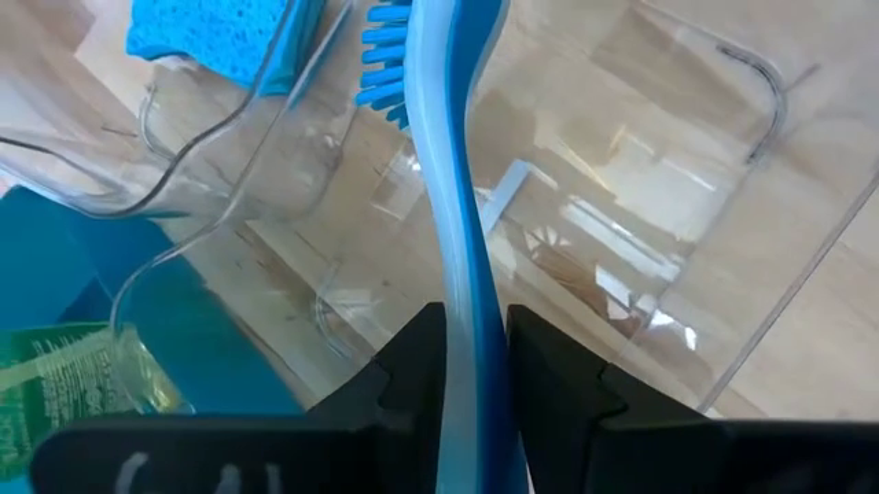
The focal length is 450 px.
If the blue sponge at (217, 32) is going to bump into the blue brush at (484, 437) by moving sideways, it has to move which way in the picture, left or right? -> Right.
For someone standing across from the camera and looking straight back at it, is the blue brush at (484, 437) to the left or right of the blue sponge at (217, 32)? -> Left.
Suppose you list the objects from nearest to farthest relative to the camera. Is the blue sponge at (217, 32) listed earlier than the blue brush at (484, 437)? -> No.
